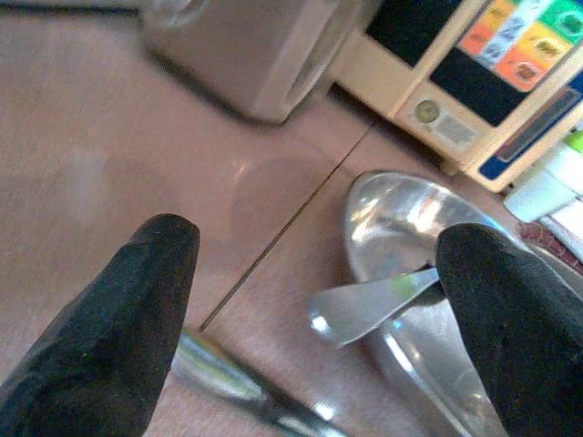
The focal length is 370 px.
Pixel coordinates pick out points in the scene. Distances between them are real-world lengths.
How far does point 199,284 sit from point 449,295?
3.49 inches

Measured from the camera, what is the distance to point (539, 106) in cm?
28.7

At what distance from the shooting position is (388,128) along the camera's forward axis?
1.193 feet

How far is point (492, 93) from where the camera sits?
293 mm

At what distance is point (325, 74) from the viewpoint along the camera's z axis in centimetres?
23.9

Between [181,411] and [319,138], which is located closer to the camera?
[181,411]

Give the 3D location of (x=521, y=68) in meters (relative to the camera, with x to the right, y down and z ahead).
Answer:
(0.175, -0.116, 0.279)

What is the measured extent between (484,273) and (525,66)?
272 mm

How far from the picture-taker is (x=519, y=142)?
0.30m

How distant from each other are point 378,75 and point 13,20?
0.25 metres

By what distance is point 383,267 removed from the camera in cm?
19.3

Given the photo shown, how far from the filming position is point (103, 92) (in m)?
0.19

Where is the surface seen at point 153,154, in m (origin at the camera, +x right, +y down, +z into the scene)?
(-0.067, -0.031, 0.176)

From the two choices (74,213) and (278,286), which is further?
(278,286)

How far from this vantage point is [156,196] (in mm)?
159

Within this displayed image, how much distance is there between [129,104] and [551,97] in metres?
0.30

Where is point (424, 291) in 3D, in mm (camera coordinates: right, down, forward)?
(51, 29, 143)

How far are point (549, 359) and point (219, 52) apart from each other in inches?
8.02

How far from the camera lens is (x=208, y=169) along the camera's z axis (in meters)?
0.19

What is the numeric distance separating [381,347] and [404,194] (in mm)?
109

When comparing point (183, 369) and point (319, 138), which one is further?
point (319, 138)

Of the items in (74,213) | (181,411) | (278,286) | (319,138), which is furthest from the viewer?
(319,138)

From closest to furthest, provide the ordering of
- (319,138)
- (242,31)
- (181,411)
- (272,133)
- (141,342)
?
(141,342)
(181,411)
(242,31)
(272,133)
(319,138)
